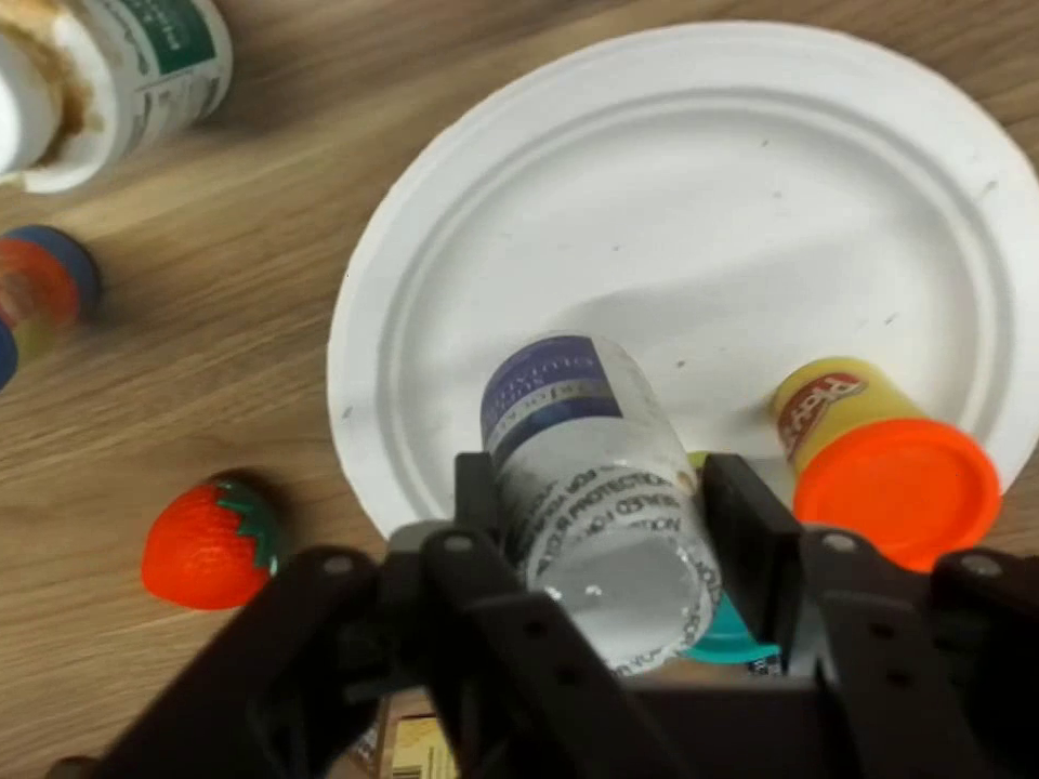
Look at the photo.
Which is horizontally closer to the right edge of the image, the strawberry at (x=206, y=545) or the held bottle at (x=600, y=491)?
The held bottle
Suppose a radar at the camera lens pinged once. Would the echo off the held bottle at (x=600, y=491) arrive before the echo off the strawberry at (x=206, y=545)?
Yes
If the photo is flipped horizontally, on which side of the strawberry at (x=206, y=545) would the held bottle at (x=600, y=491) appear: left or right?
Left
